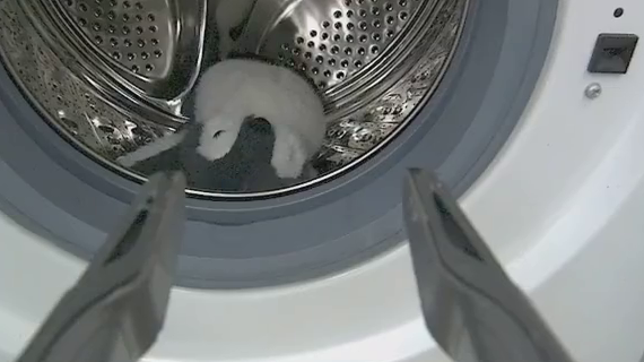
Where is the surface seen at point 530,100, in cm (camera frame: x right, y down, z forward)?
(11.8, -4.6, 31.6)

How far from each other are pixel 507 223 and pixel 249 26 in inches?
16.53

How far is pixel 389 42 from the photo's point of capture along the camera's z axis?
0.676 meters

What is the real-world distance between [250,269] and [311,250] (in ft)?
0.139

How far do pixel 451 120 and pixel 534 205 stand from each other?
78mm

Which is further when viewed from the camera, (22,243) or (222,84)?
(222,84)

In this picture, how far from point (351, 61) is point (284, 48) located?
0.284ft

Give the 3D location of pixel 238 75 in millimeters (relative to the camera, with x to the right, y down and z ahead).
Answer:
(-91, -112, 583)

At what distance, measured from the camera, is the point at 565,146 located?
33.1 cm

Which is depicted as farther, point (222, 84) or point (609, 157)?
point (222, 84)

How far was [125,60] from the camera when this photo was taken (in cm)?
64.5

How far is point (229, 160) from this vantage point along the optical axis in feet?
1.619

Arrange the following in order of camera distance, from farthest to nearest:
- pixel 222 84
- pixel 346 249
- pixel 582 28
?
1. pixel 222 84
2. pixel 346 249
3. pixel 582 28

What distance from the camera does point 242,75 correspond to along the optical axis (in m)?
0.582

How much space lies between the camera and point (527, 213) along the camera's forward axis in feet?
1.167

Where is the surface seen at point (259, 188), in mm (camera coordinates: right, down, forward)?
(-52, 6, 443)

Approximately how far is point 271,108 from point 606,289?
330 millimetres

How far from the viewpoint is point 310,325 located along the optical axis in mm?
395

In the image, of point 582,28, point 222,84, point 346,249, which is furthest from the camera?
point 222,84

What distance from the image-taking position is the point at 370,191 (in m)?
0.381

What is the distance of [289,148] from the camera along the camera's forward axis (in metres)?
0.533

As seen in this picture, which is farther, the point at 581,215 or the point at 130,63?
the point at 130,63

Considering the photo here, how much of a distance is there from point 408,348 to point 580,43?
0.229 m
